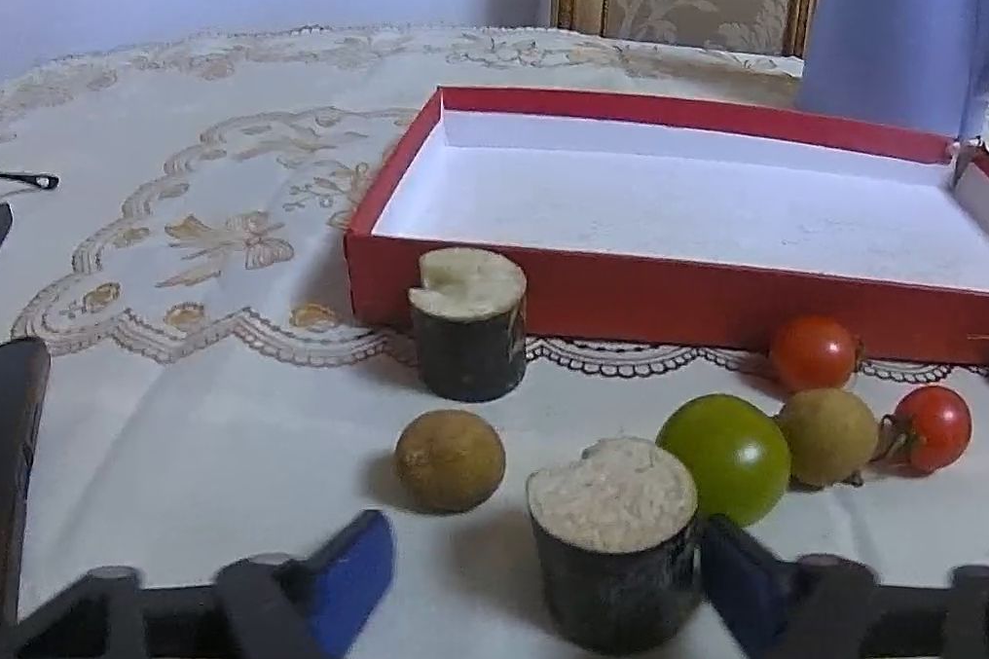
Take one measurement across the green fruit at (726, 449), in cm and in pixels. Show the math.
Real span ≈ 3.3 cm
Opposite edges: (695, 398), (766, 513)
Apparent span = sqrt((766 - 695)^2 + (513 - 398)^2) = 135 px
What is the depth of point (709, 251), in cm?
29.8
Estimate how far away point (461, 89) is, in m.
0.37
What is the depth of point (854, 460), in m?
0.18
